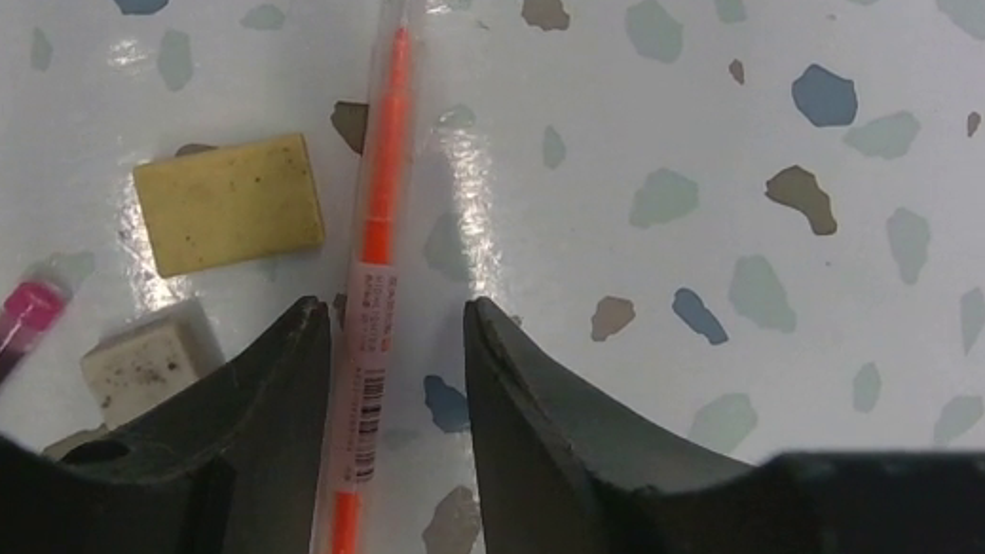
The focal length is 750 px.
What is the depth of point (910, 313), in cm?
16.7
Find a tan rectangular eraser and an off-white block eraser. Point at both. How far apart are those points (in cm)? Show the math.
Tan rectangular eraser: pixel (232, 203), depth ≈ 14.0 cm
Off-white block eraser: pixel (148, 357), depth ≈ 14.5 cm
Offset in the image plane ≈ 3.4 cm
Depth offset = 14.5 − 14.0 = 0.5 cm
Total distance = √(offset in the image plane² + depth offset²) = √(3.4² + 0.5²) = 3.4 cm
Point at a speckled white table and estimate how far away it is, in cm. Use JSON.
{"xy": [727, 42], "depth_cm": 15.5}
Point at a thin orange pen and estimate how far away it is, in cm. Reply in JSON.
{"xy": [386, 154], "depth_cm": 15.1}
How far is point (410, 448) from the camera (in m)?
0.16
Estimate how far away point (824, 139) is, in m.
0.16
